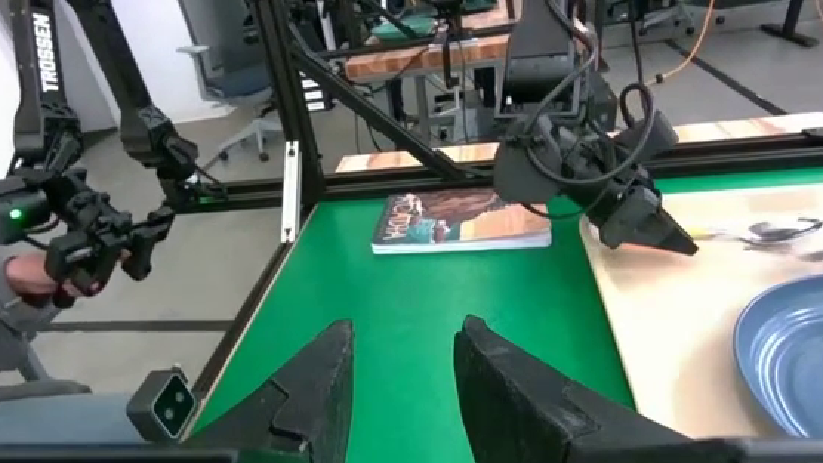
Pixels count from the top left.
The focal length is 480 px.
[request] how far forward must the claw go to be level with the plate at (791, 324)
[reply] About 10 inches.
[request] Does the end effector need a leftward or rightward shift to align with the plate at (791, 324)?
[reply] Right.
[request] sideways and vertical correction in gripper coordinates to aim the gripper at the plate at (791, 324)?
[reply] Right: 13 inches / down: 5 inches.
